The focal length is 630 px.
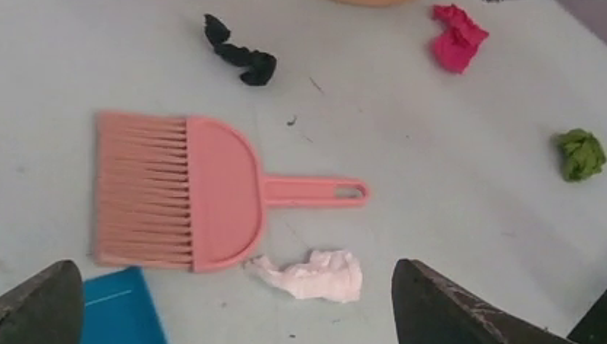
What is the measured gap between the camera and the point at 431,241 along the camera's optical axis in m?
0.472

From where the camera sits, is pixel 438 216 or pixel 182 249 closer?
pixel 182 249

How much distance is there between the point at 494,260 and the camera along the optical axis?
0.481m

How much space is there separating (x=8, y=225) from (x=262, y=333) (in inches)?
6.87

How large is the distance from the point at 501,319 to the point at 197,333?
29.9 centimetres

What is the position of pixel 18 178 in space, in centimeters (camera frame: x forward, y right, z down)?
(39.4, -18.7, 0.4)

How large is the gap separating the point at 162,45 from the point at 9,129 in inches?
5.44

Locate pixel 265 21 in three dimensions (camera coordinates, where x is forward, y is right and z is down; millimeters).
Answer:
(541, -34, -129)

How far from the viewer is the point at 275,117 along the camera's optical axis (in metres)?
0.488

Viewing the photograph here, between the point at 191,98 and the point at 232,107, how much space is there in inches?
1.25

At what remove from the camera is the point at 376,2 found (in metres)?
0.586

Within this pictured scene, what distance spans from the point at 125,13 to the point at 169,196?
172mm

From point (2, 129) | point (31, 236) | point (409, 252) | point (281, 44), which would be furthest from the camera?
point (281, 44)

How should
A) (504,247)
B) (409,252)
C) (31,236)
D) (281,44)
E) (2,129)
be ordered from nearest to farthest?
(31,236) < (2,129) < (409,252) < (504,247) < (281,44)

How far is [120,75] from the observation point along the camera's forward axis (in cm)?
46.3

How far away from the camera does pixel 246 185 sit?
17.44 inches

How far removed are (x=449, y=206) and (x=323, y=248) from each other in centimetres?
11.6

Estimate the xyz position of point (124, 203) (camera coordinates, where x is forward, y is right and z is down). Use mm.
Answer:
(404, -119, 21)

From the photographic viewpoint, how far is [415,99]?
1.789ft

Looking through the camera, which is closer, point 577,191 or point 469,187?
point 469,187

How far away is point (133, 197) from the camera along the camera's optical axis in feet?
1.343

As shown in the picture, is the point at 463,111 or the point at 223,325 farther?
the point at 463,111

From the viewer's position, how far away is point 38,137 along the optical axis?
414 millimetres
